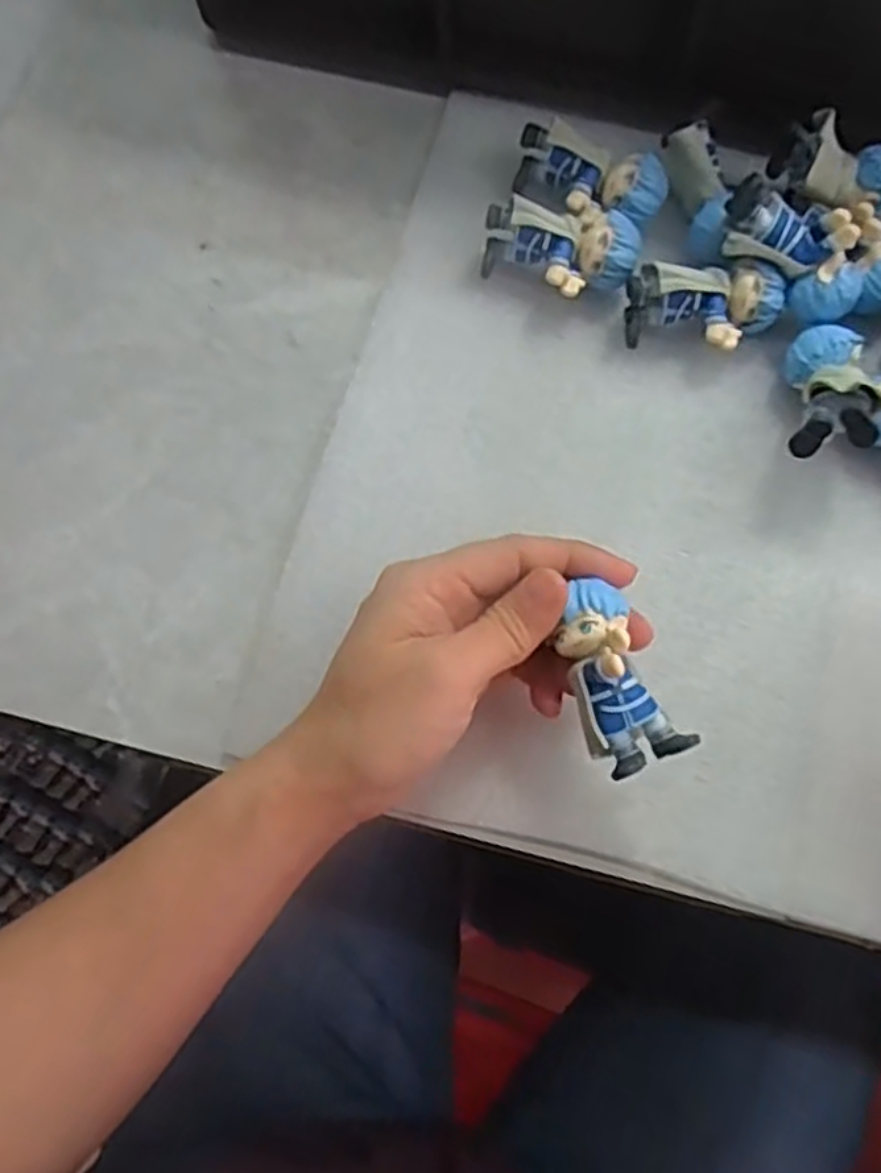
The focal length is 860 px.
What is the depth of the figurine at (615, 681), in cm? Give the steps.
Opposite edges: (571, 580), (665, 759)
Physical size: about 6.3 cm
Size in pixels = sqrt((665 - 571)^2 + (759 - 580)^2) = 202 px
Depth = focal length * physical size / size in pixels = 860 * 6.3 / 202 = 26.8 cm
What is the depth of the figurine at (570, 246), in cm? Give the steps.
Opposite edges: (485, 237), (637, 264)
Physical size: about 6.3 cm
Size in pixels = sqrt((637 - 485)^2 + (264 - 237)^2) = 154 px
Depth = focal length * physical size / size in pixels = 860 * 6.3 / 154 = 35.2 cm
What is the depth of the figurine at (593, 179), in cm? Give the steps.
Opposite edges: (519, 144), (666, 199)
Physical size: about 6.5 cm
Size in pixels = sqrt((666 - 519)^2 + (199 - 144)^2) = 157 px
Depth = focal length * physical size / size in pixels = 860 * 6.5 / 157 = 35.6 cm
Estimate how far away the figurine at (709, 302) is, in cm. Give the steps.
Opposite edges: (625, 306), (783, 306)
Physical size: about 6.4 cm
Size in pixels = 783 - 625 = 158 px
Depth = focal length * physical size / size in pixels = 860 * 6.4 / 158 = 34.8 cm
